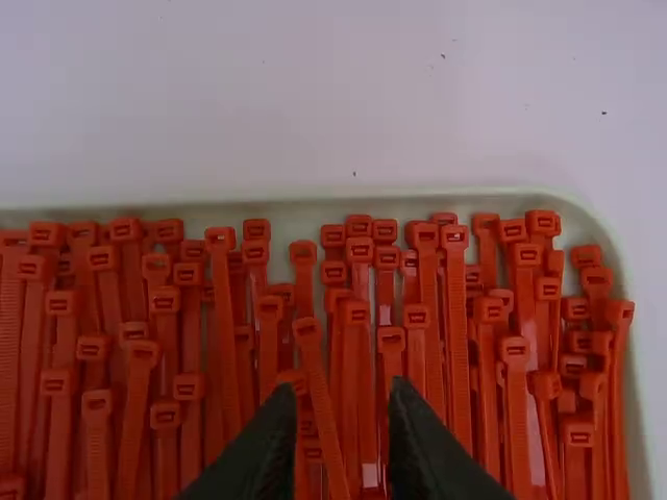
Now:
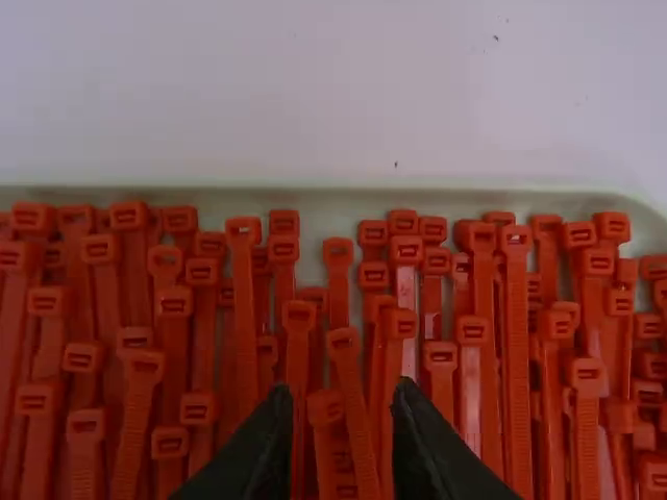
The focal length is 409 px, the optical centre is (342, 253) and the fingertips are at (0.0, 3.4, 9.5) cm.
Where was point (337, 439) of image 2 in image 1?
[304, 410]
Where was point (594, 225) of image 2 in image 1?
[524, 222]
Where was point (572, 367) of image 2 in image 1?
[503, 345]
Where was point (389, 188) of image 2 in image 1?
[345, 196]
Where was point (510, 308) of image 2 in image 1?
[450, 297]
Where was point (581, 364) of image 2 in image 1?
[510, 342]
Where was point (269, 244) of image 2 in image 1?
[243, 248]
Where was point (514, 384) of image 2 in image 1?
[455, 362]
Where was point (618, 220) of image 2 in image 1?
[546, 217]
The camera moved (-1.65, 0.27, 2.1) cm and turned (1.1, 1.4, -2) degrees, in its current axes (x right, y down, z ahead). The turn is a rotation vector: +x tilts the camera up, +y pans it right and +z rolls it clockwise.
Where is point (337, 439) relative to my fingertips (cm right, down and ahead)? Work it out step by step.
Same point in image 1: (304, 410)
Lens distortion: small
Without the rotation = (304, 410) rotated by (-1.1, -1.4, 2) degrees = (288, 418)
Disparity in x = 288 - 337 = -49 px
Pixels from centre = 288 - 342 = -54 px
Depth = (focal length × move right - pixels from centre × move ahead) / disparity = (409 × (-1.65) - (-54) × 2.1) / (-49) = (-674.85 - (-113.4)) / (-49) = -561.45 / (-49) = 11.5 cm
Right of the camera = (x - centre x) × depth / focal length = (337 - 342) × 11.5 / 409 = -0.1 cm
Down from the camera = (y - centre y) × depth / focal length = (439 - 253) × 11.5 / 409 = 5.2 cm
From the fingertips = (right, down, depth) - fingertips = (-0.1, 5.2, 11.5) - (0.0, 3.4, 9.5) = (-0.1, 1.8, 2.0) cm
Between the fingers? no
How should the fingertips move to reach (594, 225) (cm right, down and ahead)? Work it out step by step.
Same point in image 1: (524, 222)
Lens distortion: small
Without the rotation = (524, 222) rotated by (-1.1, -1.4, 2) degrees = (513, 236)
Disparity in x = 513 - 594 = -81 px
Pixels from centre = 513 - 342 = 171 px
Depth = (focal length × move right - pixels from centre × move ahead) / disparity = (409 × (-1.65) - 171 × 2.1) / (-81) = (-674.85 - 359.1) / (-81) = -1033.95 / (-81) = 12.8 cm
Right of the camera = (x - centre x) × depth / focal length = (594 - 342) × 12.8 / 409 = 7.9 cm
Down from the camera = (y - centre y) × depth / focal length = (225 - 253) × 12.8 / 409 = -0.9 cm
From the fingertips = (right, down, depth) - fingertips = (7.9, -0.9, 12.8) - (0.0, 3.4, 9.5) = (7.9, -4.3, 3.3) cm
Between the fingers? no
